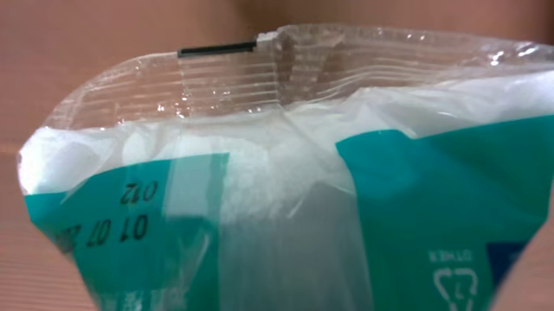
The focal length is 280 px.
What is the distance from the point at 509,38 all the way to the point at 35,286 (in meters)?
0.499

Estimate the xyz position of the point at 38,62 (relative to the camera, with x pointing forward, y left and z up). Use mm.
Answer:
(262, 227, 88)

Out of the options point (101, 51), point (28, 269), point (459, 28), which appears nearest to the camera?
point (459, 28)

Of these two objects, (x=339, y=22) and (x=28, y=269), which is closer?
(x=339, y=22)

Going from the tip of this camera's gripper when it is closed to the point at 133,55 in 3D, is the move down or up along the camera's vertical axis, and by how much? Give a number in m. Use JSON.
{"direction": "up", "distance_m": 0.126}

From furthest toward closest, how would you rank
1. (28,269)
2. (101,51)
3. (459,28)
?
(28,269)
(101,51)
(459,28)

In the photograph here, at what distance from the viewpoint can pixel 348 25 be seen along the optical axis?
24.1cm

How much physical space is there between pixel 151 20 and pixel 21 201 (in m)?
0.218

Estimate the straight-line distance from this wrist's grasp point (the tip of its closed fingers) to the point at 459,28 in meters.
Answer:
0.254

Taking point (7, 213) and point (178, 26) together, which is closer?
point (178, 26)

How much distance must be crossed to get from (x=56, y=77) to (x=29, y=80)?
0.089ft

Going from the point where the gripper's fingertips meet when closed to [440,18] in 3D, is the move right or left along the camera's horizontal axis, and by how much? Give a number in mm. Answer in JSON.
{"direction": "right", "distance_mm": 139}

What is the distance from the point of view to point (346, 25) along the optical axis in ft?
0.792

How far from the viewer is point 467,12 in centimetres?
23.6

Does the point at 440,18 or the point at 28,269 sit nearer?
the point at 440,18

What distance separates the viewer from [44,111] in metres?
0.265

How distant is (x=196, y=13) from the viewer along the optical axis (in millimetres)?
250

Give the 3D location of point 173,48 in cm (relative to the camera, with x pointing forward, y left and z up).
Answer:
(25.4, 9.6, 9.7)

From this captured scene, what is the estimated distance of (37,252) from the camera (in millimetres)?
276

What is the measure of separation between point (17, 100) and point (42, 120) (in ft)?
0.100

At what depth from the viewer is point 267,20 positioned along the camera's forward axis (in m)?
0.247

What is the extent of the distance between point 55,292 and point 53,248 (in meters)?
0.045

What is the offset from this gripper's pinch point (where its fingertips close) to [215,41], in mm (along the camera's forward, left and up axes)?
(156, 56, 137)

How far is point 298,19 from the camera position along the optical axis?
9.66 inches

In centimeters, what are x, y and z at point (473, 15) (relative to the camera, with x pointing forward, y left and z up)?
(23.6, -16.6, 12.0)

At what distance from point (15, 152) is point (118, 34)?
0.506ft

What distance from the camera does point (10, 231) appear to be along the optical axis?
277mm
